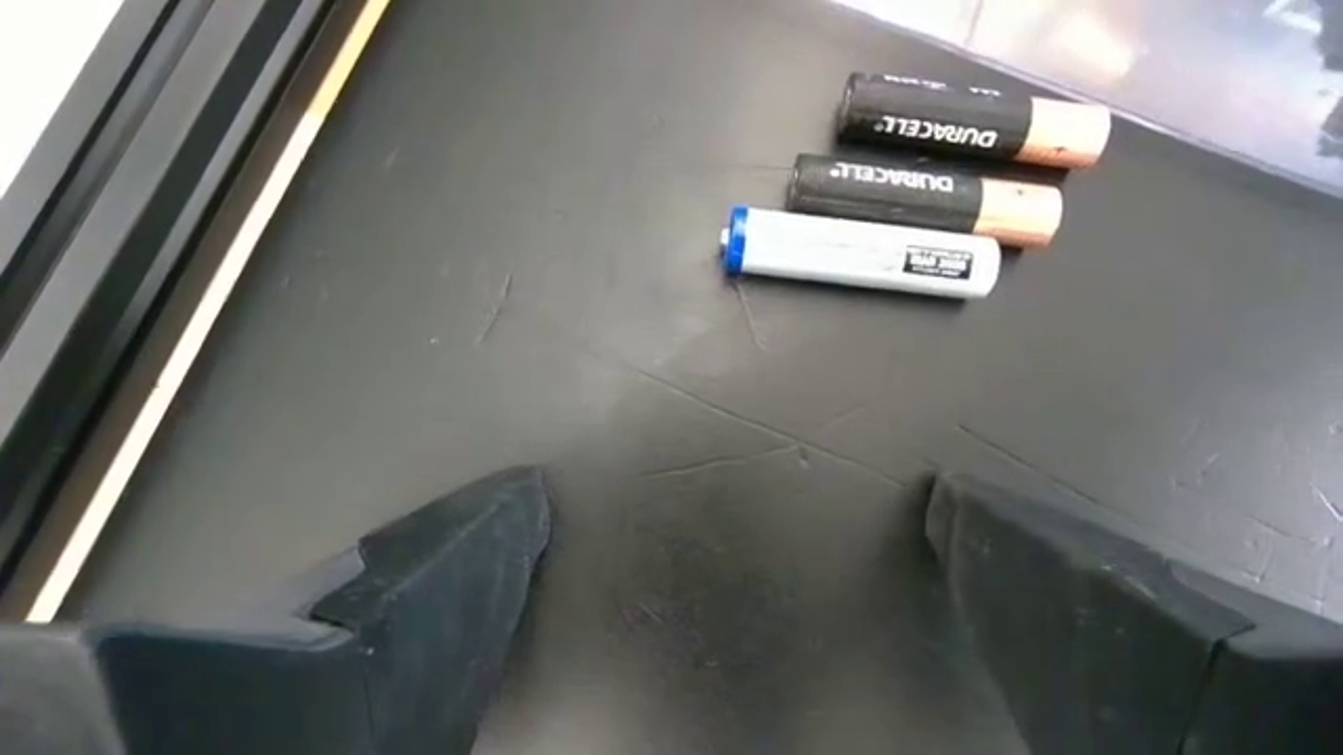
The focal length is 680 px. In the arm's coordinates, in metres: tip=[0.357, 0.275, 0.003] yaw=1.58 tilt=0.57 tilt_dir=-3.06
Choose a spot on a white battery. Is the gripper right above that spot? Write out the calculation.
White battery: pixel (804, 248)
Where the gripper would land: (740, 503)
Offset right in the picture ~ 0.009 m
Offset up in the picture ~ 0.037 m
Picture right, in the arm's axes = (cos(yaw), sin(yaw)) = (cos(1.58), sin(1.58)) = (-0.009, 1.000)
Picture up, in the arm's axes = (-sin(yaw), cos(yaw)) = (-1.000, -0.009)
Move = offset right * picture right + offset up * picture up = 0.009 * (-0.009, 1.000) + 0.037 * (-1.000, -0.009) = (-0.037, 0.009) m
Target = tip + move = (0.357, 0.275) + (-0.037, 0.009) = (0.320, 0.284) m
Length of the move = sqrt((-0.037)**2 + 0.009**2) = 0.038 m
Lined up (within 0.02 m)? 0.038 >= 0.02, so no
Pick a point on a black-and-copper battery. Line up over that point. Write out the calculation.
Black-and-copper battery: pixel (903, 112)
Where the gripper would land: (740, 503)
Offset right in the picture ~ 0.027 m
Offset up in the picture ~ 0.061 m
Picture right, in the arm's axes = (cos(yaw), sin(yaw)) = (cos(1.58), sin(1.58)) = (-0.009, 1.000)
Picture up, in the arm's axes = (-sin(yaw), cos(yaw)) = (-1.000, -0.009)
Move = offset right * picture right + offset up * picture up = 0.027 * (-0.009, 1.000) + 0.061 * (-1.000, -0.009) = (-0.061, 0.026) m
Target = tip + move = (0.357, 0.275) + (-0.061, 0.026) = (0.296, 0.301) m
Length of the move = sqrt((-0.061)**2 + 0.026**2) = 0.066 m
Already lined up (within 0.02 m)? 0.066 >= 0.02, so no
